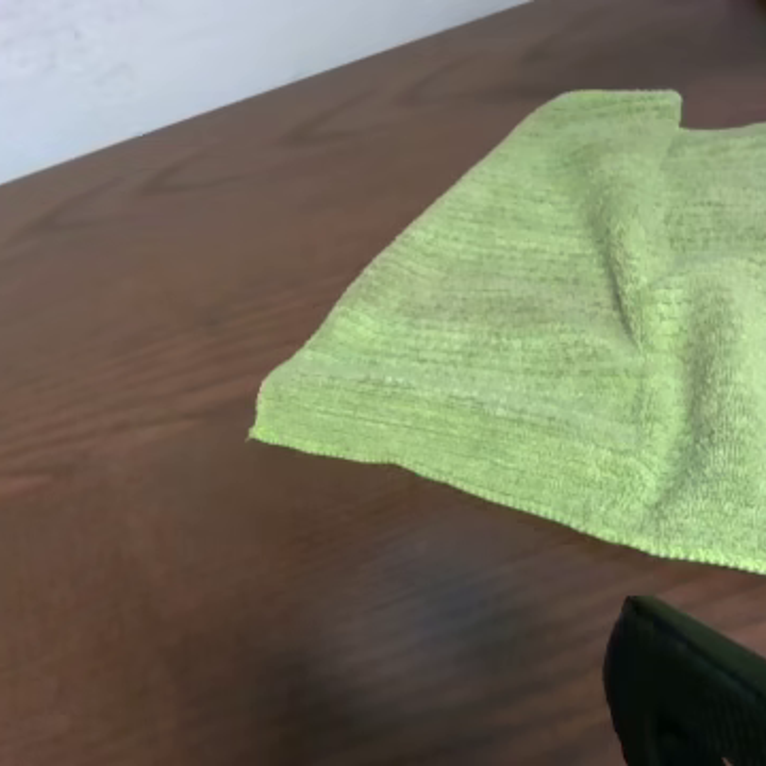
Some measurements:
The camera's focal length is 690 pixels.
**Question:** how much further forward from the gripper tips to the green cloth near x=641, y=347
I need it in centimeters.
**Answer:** 20.5

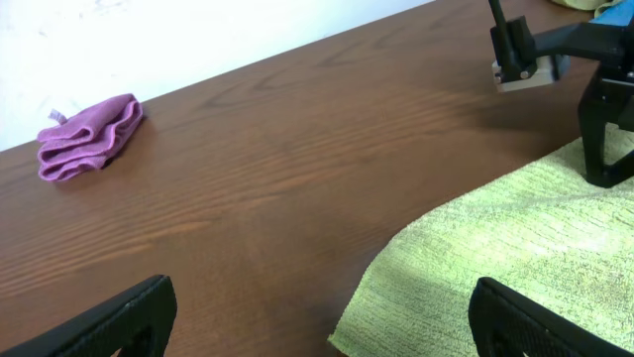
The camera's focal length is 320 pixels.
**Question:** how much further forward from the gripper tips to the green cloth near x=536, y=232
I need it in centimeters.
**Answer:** 12.4

